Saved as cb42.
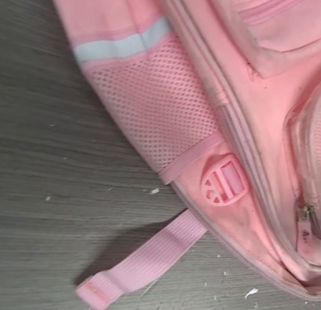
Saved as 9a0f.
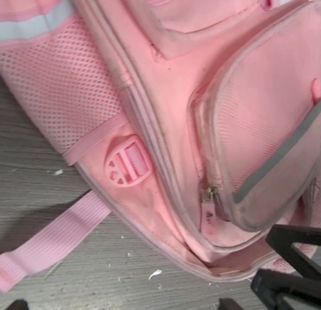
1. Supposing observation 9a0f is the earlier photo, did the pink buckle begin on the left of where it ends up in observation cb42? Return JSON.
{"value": "yes"}
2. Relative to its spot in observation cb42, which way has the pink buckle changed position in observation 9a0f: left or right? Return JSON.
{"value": "left"}
